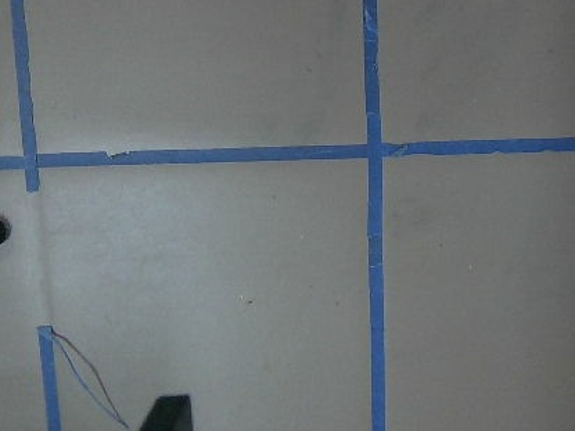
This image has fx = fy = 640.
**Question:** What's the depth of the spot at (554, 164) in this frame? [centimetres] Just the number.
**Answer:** 44.1

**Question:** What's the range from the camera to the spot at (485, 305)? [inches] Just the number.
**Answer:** 18.4

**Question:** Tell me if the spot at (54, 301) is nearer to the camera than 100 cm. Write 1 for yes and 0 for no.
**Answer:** 1

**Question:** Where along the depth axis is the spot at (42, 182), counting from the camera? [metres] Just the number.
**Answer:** 0.474

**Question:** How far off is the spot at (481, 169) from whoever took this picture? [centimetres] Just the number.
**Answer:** 44.6

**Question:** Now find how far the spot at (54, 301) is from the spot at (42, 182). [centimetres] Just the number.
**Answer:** 8.9

